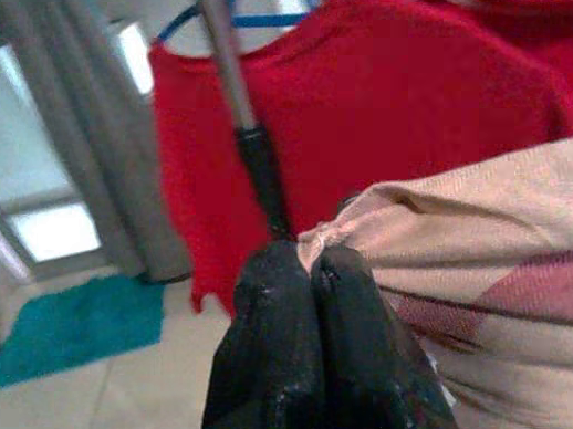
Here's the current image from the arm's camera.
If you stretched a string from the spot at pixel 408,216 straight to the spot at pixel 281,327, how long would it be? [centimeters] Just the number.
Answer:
4.4
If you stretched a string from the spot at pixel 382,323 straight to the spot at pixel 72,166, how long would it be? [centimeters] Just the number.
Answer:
112.9
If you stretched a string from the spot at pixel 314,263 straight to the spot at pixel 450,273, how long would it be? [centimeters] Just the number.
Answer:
2.9
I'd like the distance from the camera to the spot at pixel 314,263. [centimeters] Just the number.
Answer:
8.5
